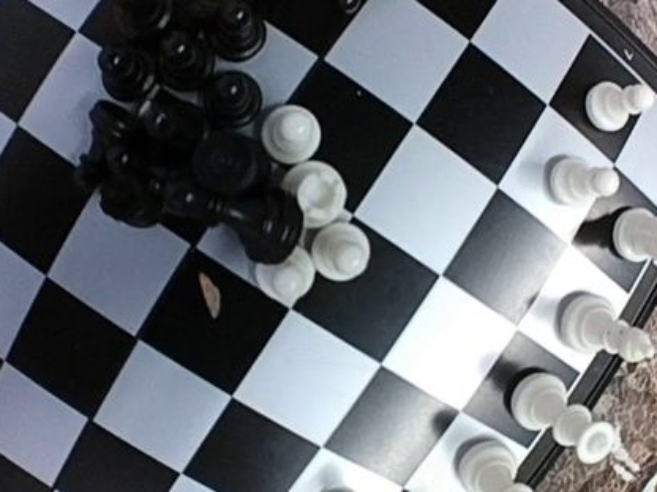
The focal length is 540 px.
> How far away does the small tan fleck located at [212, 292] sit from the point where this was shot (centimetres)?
14.9 centimeters
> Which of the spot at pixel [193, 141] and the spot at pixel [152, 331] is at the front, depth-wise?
The spot at pixel [193, 141]
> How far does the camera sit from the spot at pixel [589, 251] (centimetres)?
16.2 centimeters
